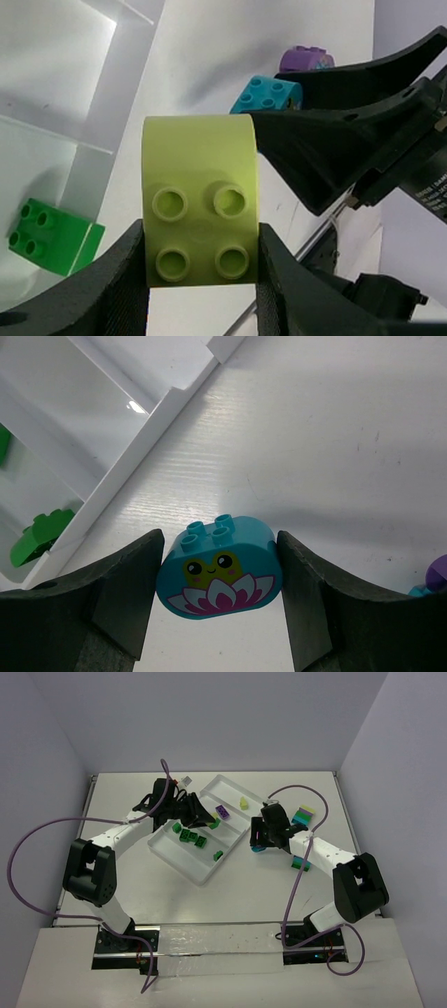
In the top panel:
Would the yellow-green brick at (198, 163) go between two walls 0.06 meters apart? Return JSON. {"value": true}
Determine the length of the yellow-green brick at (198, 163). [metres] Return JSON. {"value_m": 0.048}
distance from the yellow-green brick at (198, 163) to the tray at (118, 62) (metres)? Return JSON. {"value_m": 0.179}
